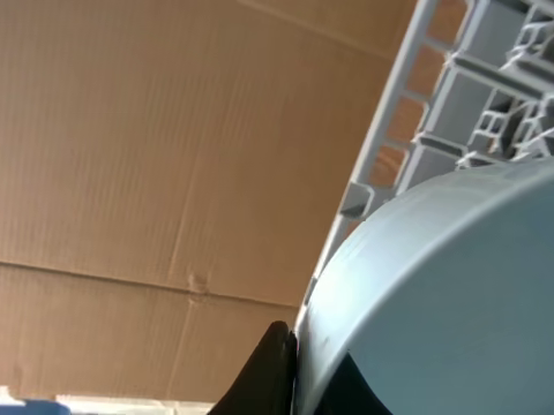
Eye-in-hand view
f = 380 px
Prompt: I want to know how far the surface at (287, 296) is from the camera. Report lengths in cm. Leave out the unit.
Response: 59.1

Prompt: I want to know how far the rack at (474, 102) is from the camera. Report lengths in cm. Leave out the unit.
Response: 29.8

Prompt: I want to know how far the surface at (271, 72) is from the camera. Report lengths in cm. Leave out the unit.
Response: 46.3

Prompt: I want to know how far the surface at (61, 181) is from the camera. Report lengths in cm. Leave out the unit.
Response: 46.9

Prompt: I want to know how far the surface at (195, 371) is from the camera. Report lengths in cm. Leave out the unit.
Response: 61.1

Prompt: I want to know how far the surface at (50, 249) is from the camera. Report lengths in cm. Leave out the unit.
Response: 49.8

